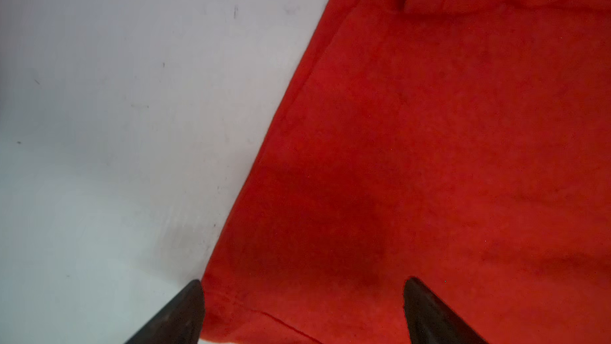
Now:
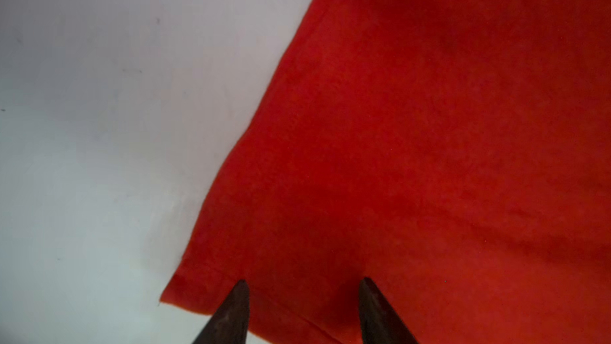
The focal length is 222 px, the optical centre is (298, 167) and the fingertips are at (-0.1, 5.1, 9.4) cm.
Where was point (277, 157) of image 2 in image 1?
[277, 196]
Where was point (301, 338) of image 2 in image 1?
out of view
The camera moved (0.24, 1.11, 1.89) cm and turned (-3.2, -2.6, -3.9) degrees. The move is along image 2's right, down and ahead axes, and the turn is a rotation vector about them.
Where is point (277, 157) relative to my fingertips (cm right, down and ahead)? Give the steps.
Same point in image 1: (277, 196)
Lens distortion: small, but non-square pixels can throw off triangulation
Depth by eye: about 9.8 cm
Right of the camera = (x - centre x) * depth / focal length = (277 - 298) * 9.8 / 222 = -0.9 cm
Down from the camera = (y - centre y) * depth / focal length = (157 - 167) * 9.8 / 222 = -0.4 cm
From the fingertips = (right, down, depth) - fingertips = (-0.9, -0.4, 9.8) - (-0.1, 5.1, 9.4) = (-0.8, -5.5, 0.4) cm
Would closing now pinch that exact spot? no
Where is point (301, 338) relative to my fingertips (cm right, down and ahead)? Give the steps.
Same point in image 1: out of view, so can't triangulate
Depth by eye: about 10.5 cm
Right of the camera: about 0.1 cm
Down from the camera: about 7.5 cm
From the fingertips = (right, down, depth) - fingertips = (0.1, 7.5, 10.5) - (-0.1, 5.1, 9.4) = (0.2, 2.4, 1.1) cm
Would closing now pinch that exact spot? no
